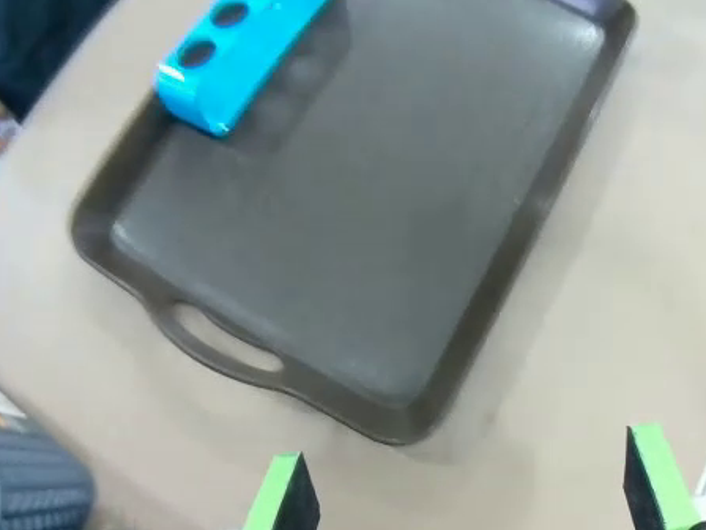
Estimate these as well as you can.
### From the camera, how far is the rack at [246, 27] in cm?
36.5cm

### What is the direct line distance between the rack at [246, 27] and point [301, 27] in cm?
6.7cm

### Which one is deeper in the image, point [613, 489] or point [204, 5]?
point [204, 5]

### Give me the depth of point [301, 279]. Give it in cm.
37.4cm

